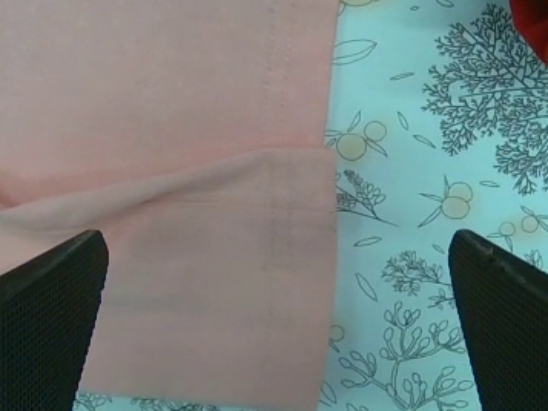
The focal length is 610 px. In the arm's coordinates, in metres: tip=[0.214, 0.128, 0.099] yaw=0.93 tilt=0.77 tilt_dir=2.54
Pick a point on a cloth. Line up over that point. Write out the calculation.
Cloth: at (63, 0)
Going straight down, the gripper lands at: (286, 197)
Error right in the image ≈ -0.086 m
Error up in the image ≈ 0.075 m
Image right, in the arm's axes = (cos(yaw), sin(yaw)) = (cos(0.93), sin(0.93)) = (0.598, 0.802)
Image up, in the arm's axes = (-sin(yaw), cos(yaw)) = (-0.802, 0.598)
Move = error right × image right + error up × image up = -0.086 × (0.598, 0.802) + 0.075 × (-0.802, 0.598) = (-0.112, -0.024) m
Target = tip + move = (0.214, 0.128) + (-0.112, -0.024) = (0.102, 0.104) m
Length of the move = √((-0.112)² + (-0.024)²) = 0.115 m
Lined up already (within 0.02 m)? 0.115 ≥ 0.02, so no
